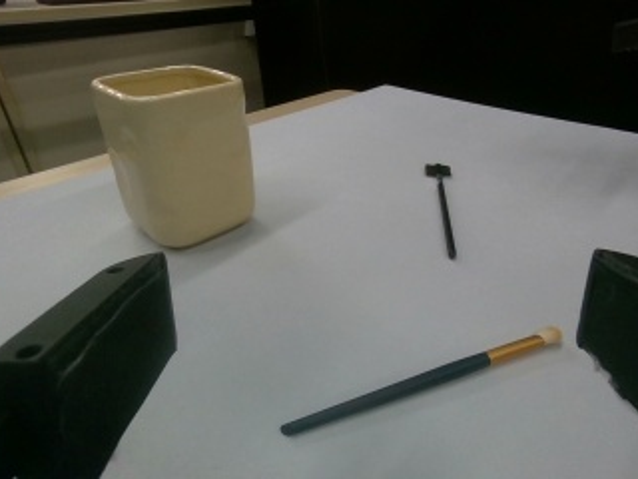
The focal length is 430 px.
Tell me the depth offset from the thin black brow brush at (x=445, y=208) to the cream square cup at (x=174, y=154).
-8.3 centimetres
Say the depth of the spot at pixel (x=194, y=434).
19.5 centimetres
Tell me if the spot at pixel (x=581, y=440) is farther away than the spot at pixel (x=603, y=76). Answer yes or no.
No
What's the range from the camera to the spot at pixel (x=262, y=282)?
28.6 centimetres
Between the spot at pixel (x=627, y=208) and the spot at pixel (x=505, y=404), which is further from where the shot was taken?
The spot at pixel (x=627, y=208)
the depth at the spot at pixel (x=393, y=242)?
32.2 centimetres
